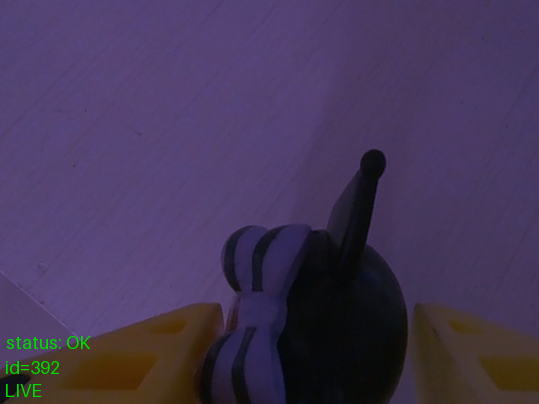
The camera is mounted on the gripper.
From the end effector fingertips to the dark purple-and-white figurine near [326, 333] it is 0.9 inches.
